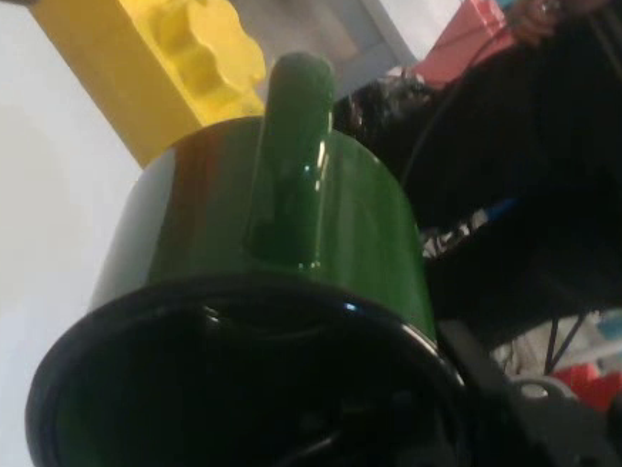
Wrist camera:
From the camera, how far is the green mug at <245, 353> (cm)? ~19.7 cm.
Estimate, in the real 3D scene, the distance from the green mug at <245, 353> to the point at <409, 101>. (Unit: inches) ~80.1 in.
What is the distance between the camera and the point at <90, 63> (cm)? ~94.0 cm.
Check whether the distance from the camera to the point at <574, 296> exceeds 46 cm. Yes.
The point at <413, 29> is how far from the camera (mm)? ~1425 mm.
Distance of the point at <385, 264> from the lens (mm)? ~154 mm.
